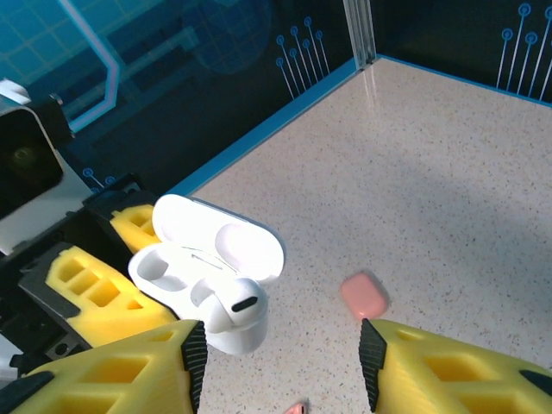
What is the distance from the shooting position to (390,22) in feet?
2.358

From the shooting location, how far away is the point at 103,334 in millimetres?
124

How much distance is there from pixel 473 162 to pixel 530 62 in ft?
0.636

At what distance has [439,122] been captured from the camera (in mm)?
581

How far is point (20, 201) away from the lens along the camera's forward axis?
0.477ft

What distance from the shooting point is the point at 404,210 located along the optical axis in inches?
19.52

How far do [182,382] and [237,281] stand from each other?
4.2cm

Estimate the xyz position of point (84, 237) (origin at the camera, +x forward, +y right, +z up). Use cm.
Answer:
(17.2, -9.9, -1.4)

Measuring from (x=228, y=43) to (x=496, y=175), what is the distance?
1.709ft

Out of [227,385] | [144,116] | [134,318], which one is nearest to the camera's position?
[134,318]

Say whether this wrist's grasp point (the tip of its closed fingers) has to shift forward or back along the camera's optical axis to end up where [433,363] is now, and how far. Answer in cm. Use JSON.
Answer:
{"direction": "back", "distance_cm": 2.4}

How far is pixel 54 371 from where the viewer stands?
0.063 metres

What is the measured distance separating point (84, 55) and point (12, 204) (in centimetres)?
50.8

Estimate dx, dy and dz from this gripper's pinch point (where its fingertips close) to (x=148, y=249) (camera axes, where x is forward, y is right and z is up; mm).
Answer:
(46, -54, 18)

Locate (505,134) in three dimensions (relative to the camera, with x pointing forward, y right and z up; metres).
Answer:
(0.520, 0.355, 0.119)

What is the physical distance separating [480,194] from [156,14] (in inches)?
23.06

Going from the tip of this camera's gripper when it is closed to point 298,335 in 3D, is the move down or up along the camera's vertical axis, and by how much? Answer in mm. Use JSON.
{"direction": "down", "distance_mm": 126}

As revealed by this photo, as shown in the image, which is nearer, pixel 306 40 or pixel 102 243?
pixel 102 243

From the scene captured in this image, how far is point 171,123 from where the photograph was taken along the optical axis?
0.674 m

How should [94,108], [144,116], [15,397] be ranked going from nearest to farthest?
[15,397] → [94,108] → [144,116]

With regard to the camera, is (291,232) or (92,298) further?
(291,232)

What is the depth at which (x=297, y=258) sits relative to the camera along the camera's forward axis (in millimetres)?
509

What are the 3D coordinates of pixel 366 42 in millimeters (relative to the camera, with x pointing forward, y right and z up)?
(787, 209, 394)

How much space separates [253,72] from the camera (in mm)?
709

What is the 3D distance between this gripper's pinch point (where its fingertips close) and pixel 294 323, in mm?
372

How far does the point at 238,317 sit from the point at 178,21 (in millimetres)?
619

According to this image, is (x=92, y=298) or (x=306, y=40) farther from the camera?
(x=306, y=40)
